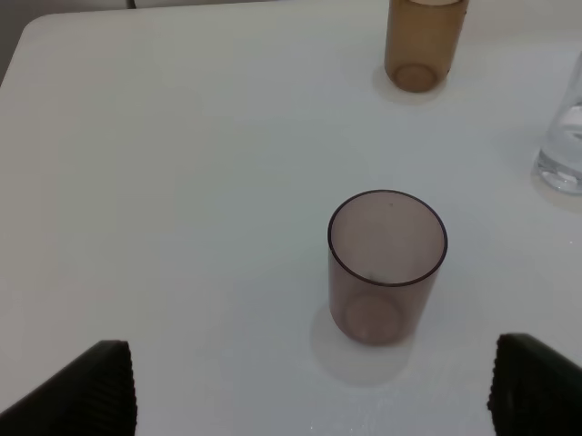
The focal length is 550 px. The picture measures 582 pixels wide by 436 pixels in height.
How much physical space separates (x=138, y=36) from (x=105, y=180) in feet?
0.686

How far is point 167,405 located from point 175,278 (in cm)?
9.1

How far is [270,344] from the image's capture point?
1.180 feet

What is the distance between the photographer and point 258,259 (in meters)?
0.403

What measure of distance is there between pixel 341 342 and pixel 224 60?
0.329m

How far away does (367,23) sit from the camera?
1.945ft

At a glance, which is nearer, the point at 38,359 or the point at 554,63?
the point at 38,359

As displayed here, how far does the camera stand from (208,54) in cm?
56.9

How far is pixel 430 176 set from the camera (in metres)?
0.448

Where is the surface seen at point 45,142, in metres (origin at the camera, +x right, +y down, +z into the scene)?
(-0.215, -0.064, 0.491)

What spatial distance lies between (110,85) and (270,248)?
0.256 metres

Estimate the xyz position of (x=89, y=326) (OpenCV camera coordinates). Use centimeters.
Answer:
(-13.4, 7.5, 37.3)

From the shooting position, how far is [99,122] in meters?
0.507

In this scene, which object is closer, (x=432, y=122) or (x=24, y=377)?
(x=24, y=377)

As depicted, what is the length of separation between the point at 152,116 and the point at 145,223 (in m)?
0.127

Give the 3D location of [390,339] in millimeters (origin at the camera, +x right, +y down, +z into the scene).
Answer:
(63, 78, 346)

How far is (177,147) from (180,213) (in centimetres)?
7.6

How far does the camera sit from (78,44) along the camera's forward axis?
0.587 metres

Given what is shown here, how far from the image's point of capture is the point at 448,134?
0.478 metres

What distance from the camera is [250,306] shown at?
0.378 m

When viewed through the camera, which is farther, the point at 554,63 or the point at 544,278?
the point at 554,63
